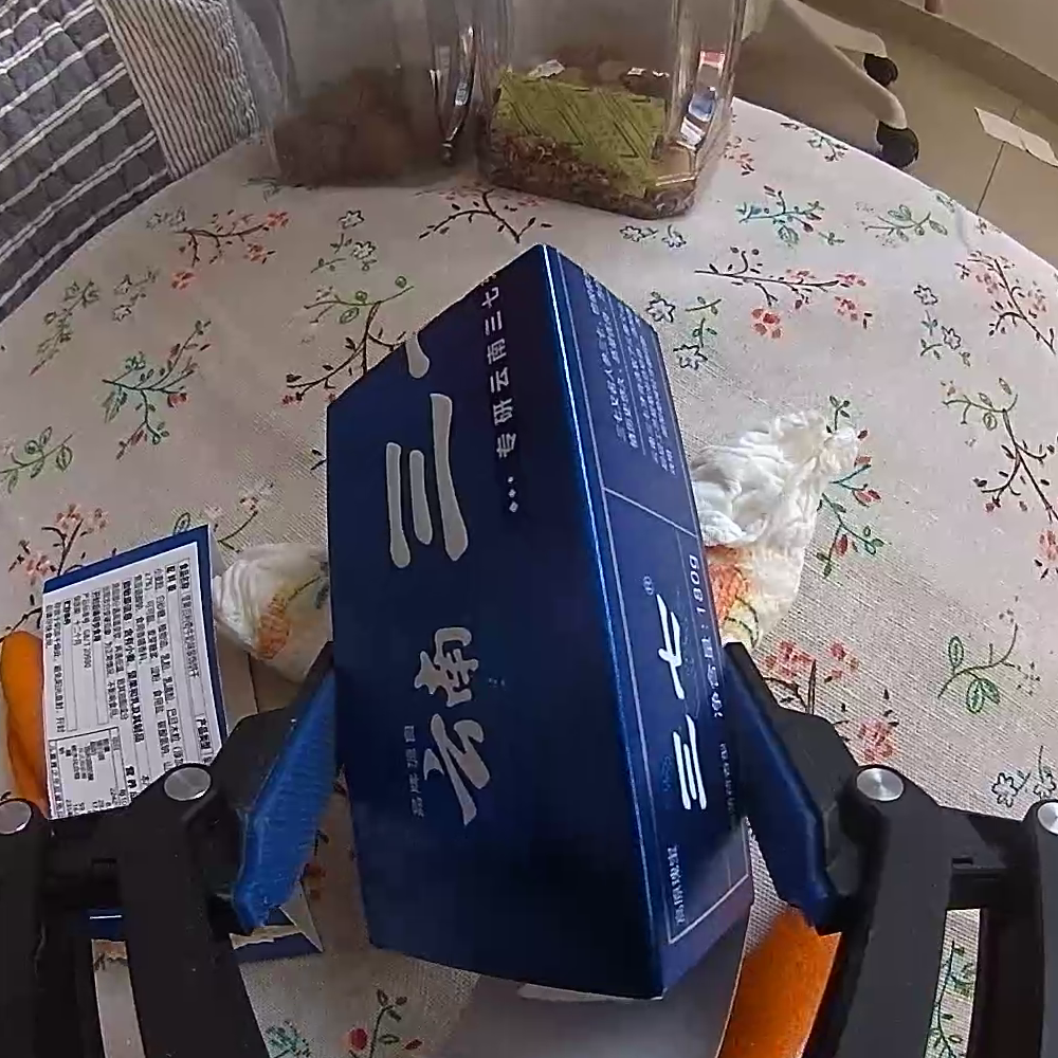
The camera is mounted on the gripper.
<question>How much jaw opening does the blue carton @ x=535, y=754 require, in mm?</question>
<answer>Around 62 millimetres.</answer>
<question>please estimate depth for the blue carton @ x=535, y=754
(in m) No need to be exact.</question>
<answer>Around 0.08 metres.</answer>
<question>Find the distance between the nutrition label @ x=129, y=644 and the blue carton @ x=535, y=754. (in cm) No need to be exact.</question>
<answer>Around 11 centimetres.</answer>
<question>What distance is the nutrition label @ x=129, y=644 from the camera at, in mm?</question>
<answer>Around 131 millimetres.</answer>
